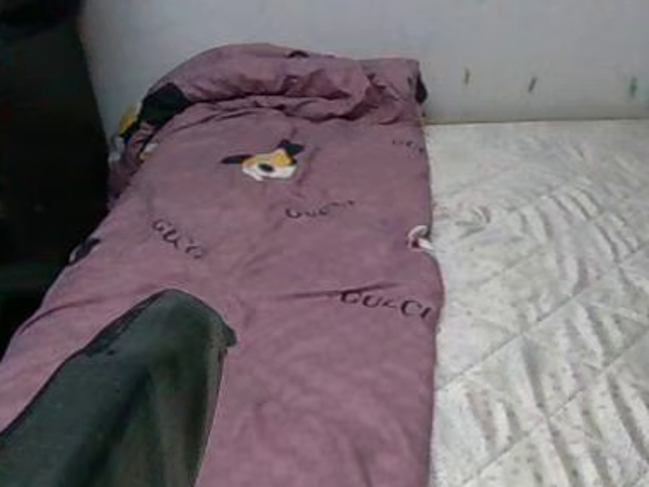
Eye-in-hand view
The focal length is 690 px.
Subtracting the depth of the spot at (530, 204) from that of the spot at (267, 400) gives -37.1 cm.
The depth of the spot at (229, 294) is 78.7 cm.
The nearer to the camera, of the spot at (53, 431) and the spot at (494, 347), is the spot at (53, 431).
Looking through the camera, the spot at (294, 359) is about 66.9 cm away.
